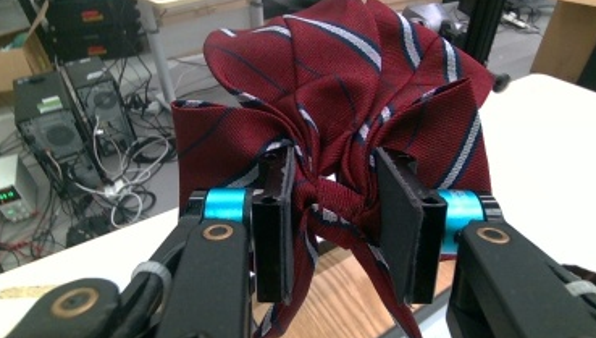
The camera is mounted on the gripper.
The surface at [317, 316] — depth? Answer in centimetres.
Approx. 29.1cm
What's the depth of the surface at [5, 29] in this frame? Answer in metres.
Approx. 2.143m
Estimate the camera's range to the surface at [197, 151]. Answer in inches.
Approx. 3.9in
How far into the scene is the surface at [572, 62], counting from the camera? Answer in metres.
Approx. 1.917m
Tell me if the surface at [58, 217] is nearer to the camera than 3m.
Yes
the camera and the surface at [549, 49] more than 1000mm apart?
Yes
